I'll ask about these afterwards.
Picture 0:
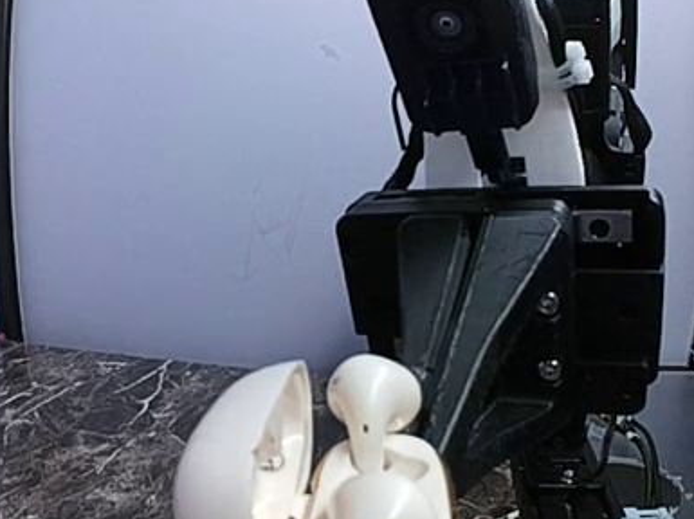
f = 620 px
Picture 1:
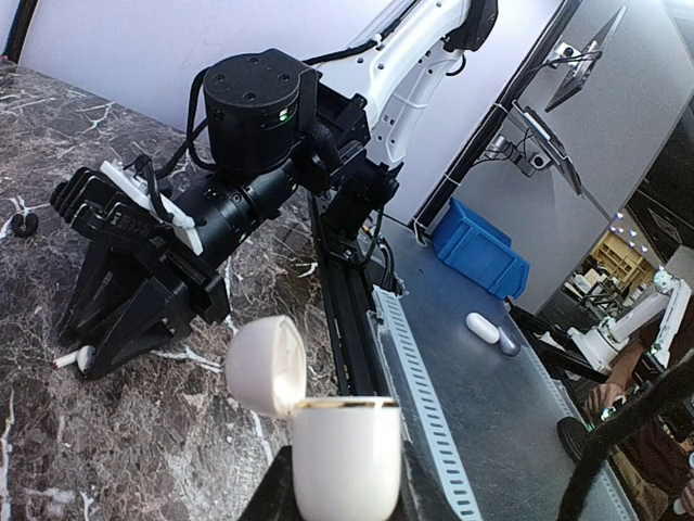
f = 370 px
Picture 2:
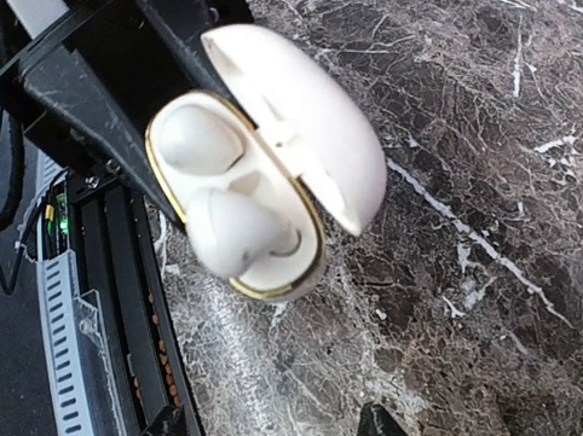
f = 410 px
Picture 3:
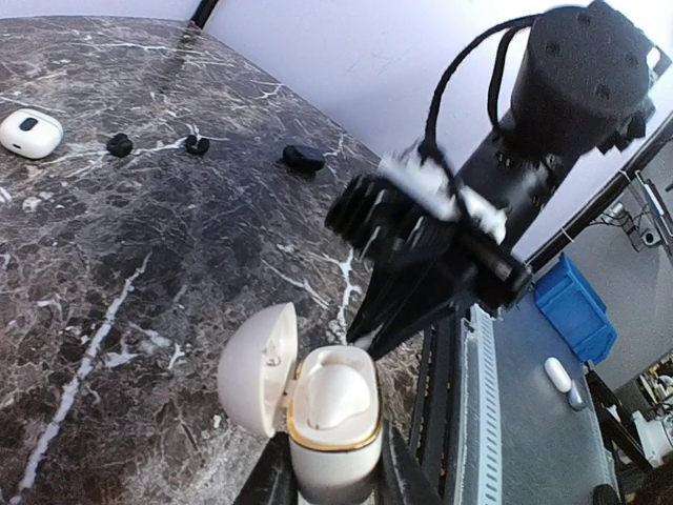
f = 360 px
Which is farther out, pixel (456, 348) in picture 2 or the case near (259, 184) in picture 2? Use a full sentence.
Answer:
Between pixel (456, 348) in picture 2 and the case near (259, 184) in picture 2, the object deeper in the scene is pixel (456, 348) in picture 2.
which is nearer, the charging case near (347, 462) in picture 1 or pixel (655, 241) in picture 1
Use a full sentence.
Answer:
When the charging case near (347, 462) in picture 1 and pixel (655, 241) in picture 1 are compared by distance to the camera, the closer is the charging case near (347, 462) in picture 1.
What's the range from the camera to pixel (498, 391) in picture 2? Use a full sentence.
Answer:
The distance between the camera and pixel (498, 391) in picture 2 comes out to 21.1 cm.
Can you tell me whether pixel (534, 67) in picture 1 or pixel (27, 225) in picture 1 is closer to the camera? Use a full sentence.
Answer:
Comparing pixel (534, 67) in picture 1 with pixel (27, 225) in picture 1, the nearer to the camera is pixel (27, 225) in picture 1.
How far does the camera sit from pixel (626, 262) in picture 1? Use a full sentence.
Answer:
Pixel (626, 262) in picture 1 lies at roughly 453.8 cm from the camera.
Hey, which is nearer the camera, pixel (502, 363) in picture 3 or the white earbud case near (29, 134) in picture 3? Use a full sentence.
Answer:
Of the two, pixel (502, 363) in picture 3 and the white earbud case near (29, 134) in picture 3, the one nearest the camera is the white earbud case near (29, 134) in picture 3.
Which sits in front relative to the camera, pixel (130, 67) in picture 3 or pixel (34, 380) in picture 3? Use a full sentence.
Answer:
The nearer to the camera, of pixel (130, 67) in picture 3 and pixel (34, 380) in picture 3, is pixel (34, 380) in picture 3.
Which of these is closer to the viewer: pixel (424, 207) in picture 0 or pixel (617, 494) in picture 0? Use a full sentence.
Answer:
Weighing pixel (424, 207) in picture 0 against pixel (617, 494) in picture 0 for camera distance, the nearer is pixel (424, 207) in picture 0.
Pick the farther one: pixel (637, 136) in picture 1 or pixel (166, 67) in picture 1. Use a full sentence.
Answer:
In terms of distance to the camera, between pixel (637, 136) in picture 1 and pixel (166, 67) in picture 1 the larger belongs to pixel (637, 136) in picture 1.
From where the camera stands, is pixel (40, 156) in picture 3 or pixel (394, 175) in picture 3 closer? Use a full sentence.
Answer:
Of pixel (40, 156) in picture 3 and pixel (394, 175) in picture 3, the lower depth value goes to pixel (394, 175) in picture 3.
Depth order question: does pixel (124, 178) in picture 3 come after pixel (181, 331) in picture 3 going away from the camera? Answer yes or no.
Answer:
yes
